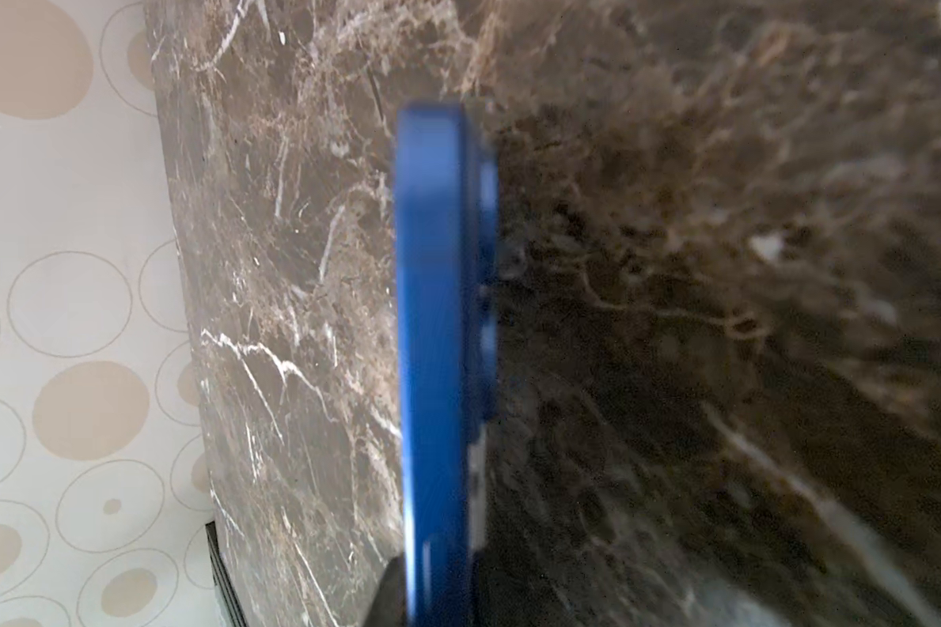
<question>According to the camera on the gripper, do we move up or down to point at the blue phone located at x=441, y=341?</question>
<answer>up</answer>
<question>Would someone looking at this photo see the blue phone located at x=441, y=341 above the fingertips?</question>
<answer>yes</answer>
